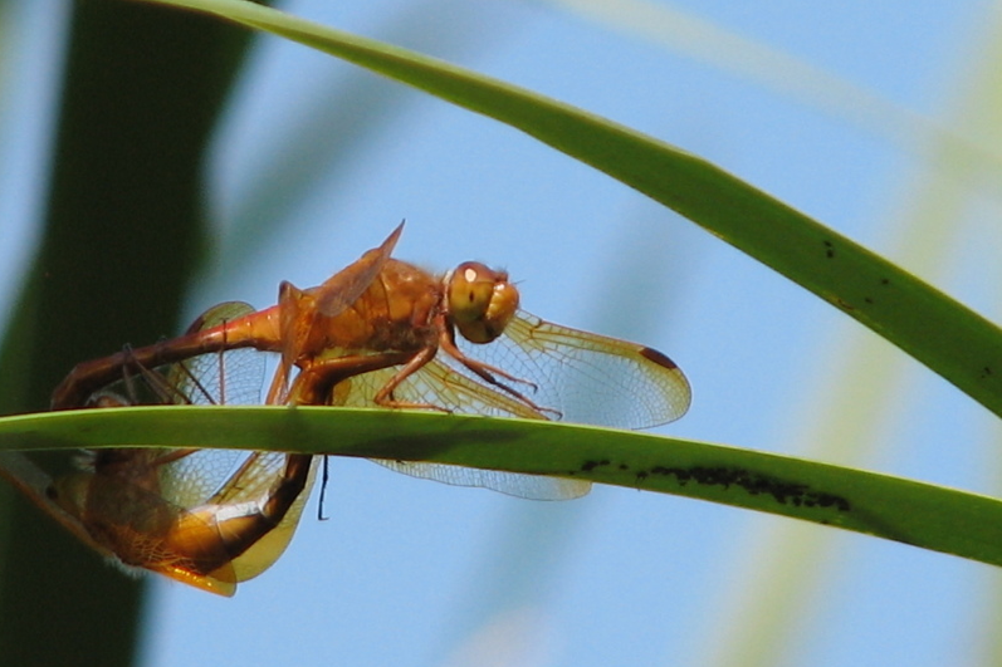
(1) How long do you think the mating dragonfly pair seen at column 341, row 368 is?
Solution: Around 0.049 m.
